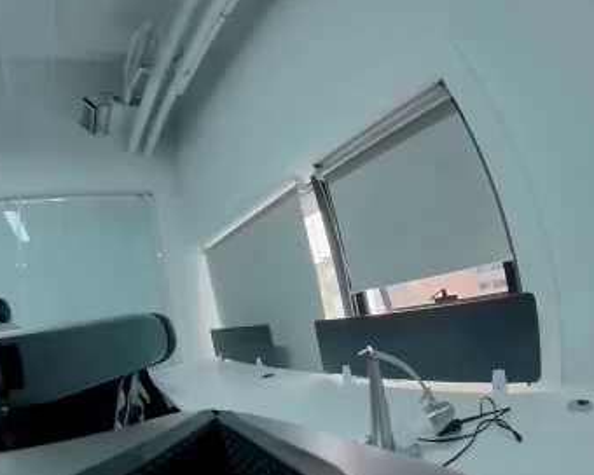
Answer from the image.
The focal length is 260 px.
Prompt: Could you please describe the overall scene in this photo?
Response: This is a tilted view of an office-like room with pale walls and a long white desk running beneath windows with blinds. Dark divider panels stand along the back of the desk, and a pale upright object with a curved arm and a dark cable sits on it. Part of a chair is visible at the left, and pipes run along the ceiling.

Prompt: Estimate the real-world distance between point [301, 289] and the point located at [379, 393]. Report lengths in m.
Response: about 1.03 meters

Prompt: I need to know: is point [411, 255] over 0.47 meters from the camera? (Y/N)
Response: Y

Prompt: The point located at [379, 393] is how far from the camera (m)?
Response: about 0.47 meters

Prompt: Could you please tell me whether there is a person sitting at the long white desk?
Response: No, nobody is sitting at the desk.

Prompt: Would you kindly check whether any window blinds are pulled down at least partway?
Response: Yes, they are.

